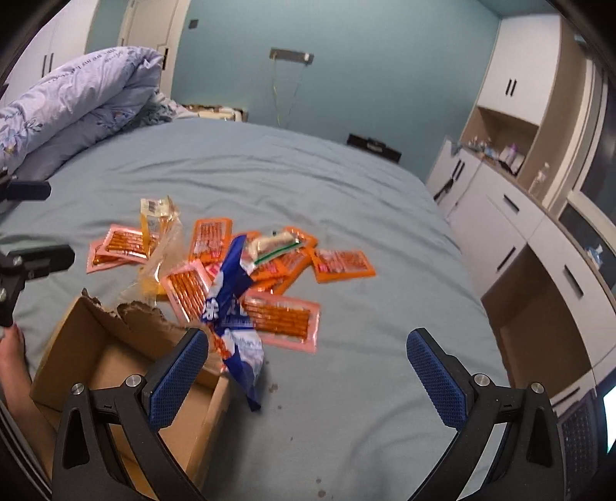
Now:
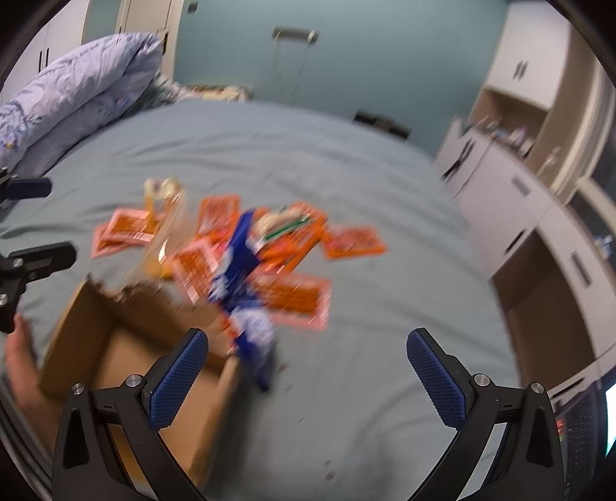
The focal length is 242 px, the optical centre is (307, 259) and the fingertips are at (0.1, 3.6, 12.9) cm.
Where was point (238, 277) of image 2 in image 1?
[231, 298]
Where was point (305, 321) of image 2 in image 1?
[295, 343]
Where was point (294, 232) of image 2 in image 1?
[285, 256]
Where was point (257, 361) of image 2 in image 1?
[248, 381]
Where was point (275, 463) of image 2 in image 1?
[267, 479]
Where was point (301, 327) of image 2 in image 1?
[292, 349]
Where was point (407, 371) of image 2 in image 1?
[399, 391]
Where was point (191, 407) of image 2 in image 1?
[183, 423]
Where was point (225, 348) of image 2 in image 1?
[218, 366]
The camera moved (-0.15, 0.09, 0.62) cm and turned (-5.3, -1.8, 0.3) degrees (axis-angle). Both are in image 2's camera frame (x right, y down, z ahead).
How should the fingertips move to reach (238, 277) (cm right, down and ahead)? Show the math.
Match in image 1: (231, 298)
Lens distortion: small
With the camera's turn undone = (231, 298) rotated by (5.3, 1.8, -0.3) degrees = (240, 275)
Parallax in x = 240 − 238 = 2 px, too small to triangulate
Depth by eye ≈ 25.3 cm
Right of the camera ≈ -7.4 cm
Down from the camera ≈ 1.9 cm
From the fingertips = (right, down, depth) − fingertips = (-7.4, 1.9, 25.3) − (0.1, 3.6, 12.9) = (-7.5, -1.7, 12.4) cm
Is that point where the fingertips would close? no
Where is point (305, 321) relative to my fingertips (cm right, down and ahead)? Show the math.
Match in image 1: (295, 343)
Lens distortion: small
With the camera's turn undone = (295, 343) rotated by (5.3, 1.8, -0.3) degrees = (303, 319)
Parallax in x = 303 − 305 = -2 px, too small to triangulate
Depth by eye ≈ 27.9 cm
Right of the camera ≈ -0.2 cm
Down from the camera ≈ 7.4 cm
From the fingertips = (right, down, depth) − fingertips = (-0.2, 7.4, 27.9) − (0.1, 3.6, 12.9) = (-0.3, 3.8, 15.0) cm
Is that point where the fingertips would close? no
